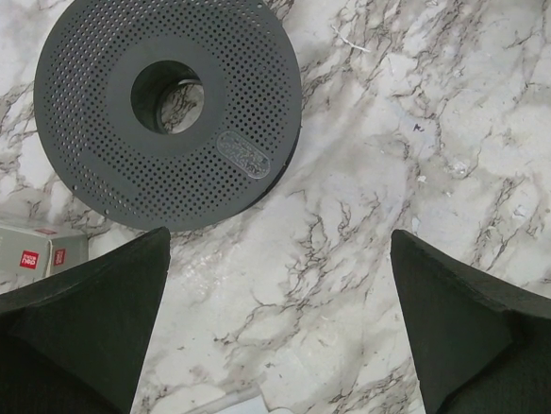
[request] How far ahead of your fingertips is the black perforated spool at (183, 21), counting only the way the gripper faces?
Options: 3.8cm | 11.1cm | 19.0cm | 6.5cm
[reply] 19.0cm
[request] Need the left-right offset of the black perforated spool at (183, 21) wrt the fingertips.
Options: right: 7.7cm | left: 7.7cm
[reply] left: 7.7cm
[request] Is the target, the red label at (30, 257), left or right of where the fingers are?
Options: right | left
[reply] left
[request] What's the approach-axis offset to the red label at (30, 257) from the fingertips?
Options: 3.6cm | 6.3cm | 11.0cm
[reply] 6.3cm
